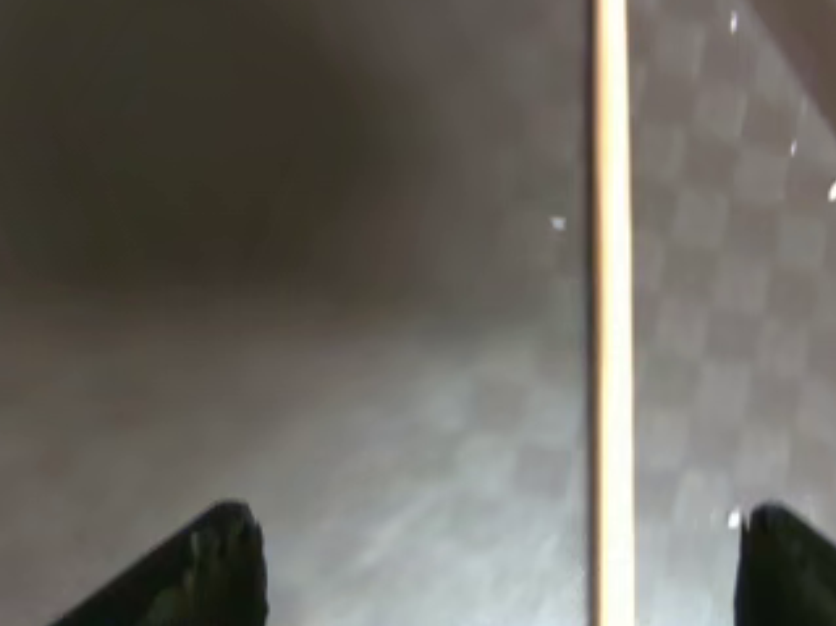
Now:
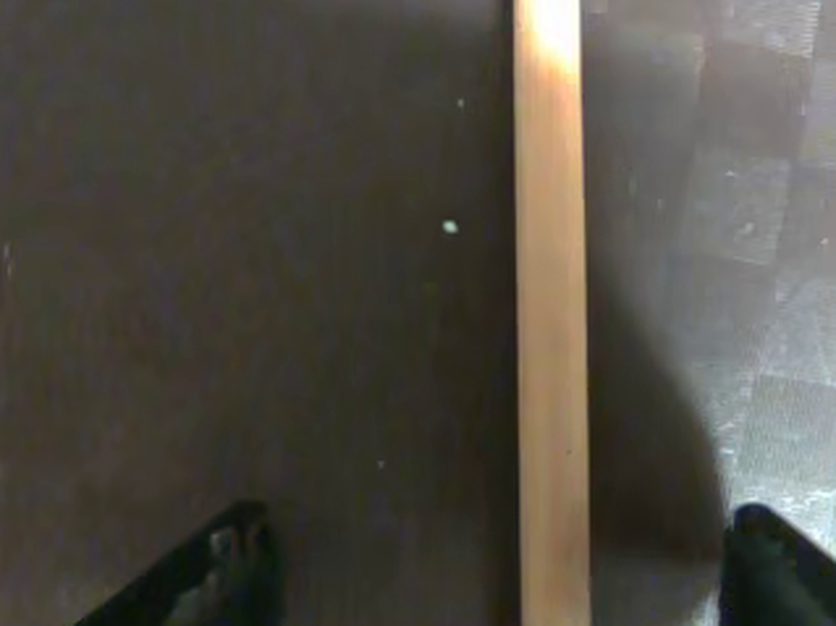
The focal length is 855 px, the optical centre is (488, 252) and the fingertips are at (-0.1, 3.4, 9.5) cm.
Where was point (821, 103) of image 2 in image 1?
[744, 167]
